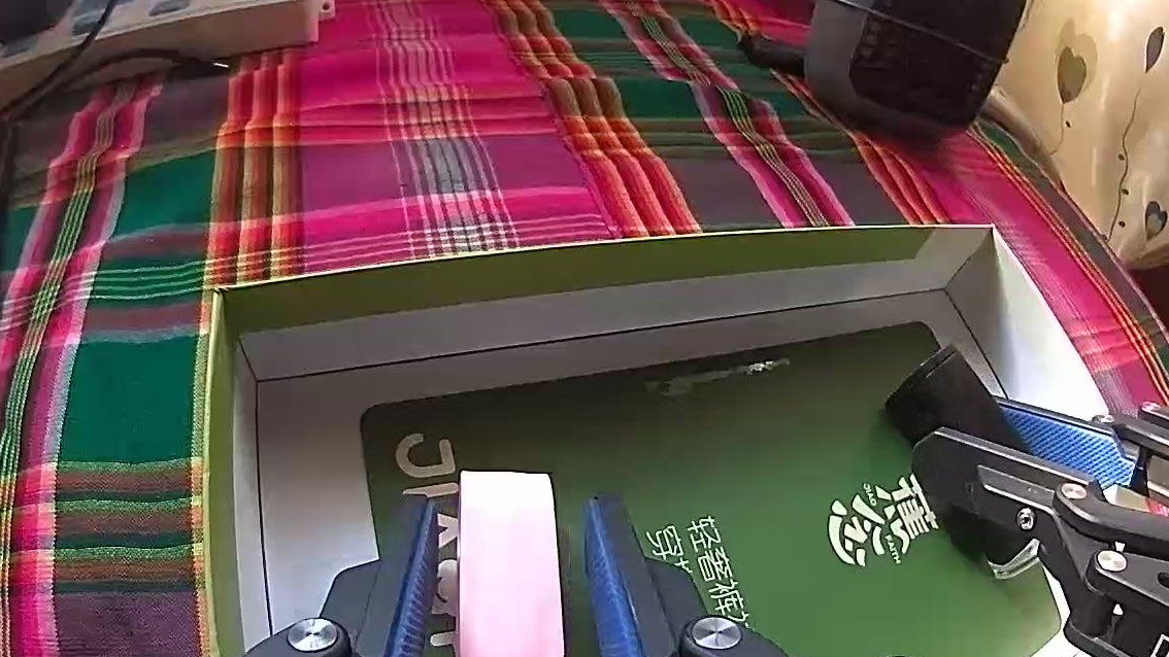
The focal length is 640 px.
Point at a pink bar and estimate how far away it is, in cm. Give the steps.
Position in the image: (510, 583)
Opposite edges: (452, 601), (561, 597)
Apparent span = √((561 - 452)² + (601 - 597)²) = 109 px
Actual span ≈ 1.8 cm
Distance = focal length · actual span / apparent span = 640 · 1.8 / 109 = 10.6 cm
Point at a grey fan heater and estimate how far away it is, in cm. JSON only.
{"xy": [915, 6], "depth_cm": 21.9}
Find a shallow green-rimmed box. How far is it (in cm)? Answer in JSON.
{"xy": [591, 266], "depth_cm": 14.4}
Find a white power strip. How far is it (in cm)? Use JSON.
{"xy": [117, 37], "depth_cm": 22.1}
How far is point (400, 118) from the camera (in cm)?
22.3
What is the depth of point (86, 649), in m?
0.10
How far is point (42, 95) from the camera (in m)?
0.22
